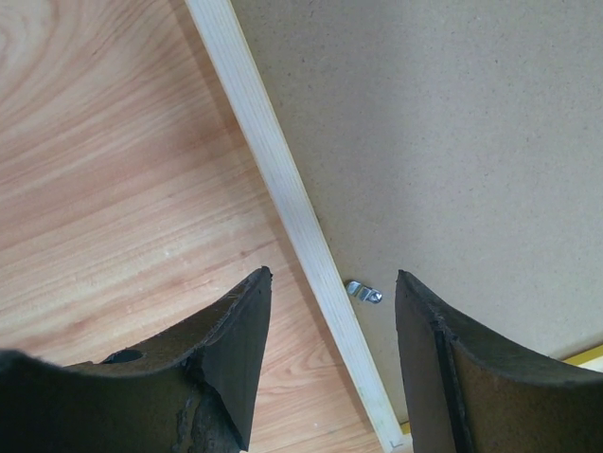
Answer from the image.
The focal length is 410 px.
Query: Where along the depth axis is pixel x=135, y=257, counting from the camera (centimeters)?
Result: Maybe 20.5 cm.
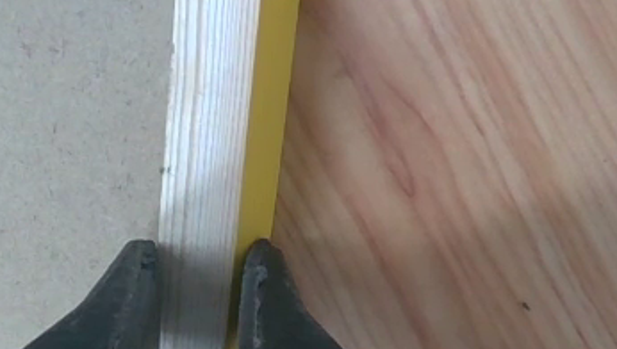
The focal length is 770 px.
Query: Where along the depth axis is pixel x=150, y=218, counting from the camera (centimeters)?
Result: Maybe 14.8 cm.
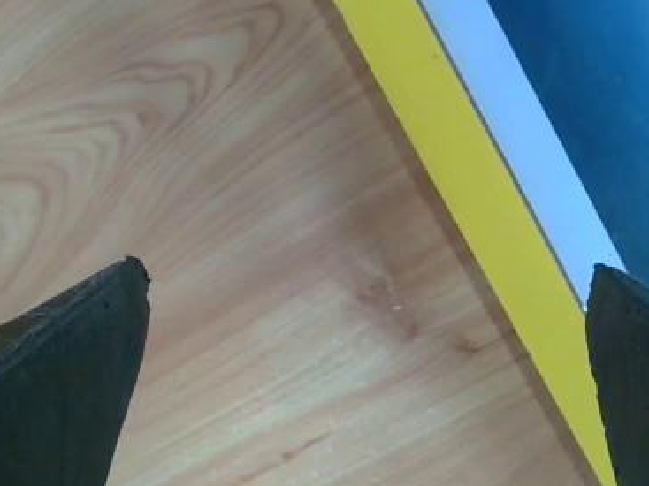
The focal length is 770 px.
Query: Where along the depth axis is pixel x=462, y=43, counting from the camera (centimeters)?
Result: Maybe 22.5 cm.
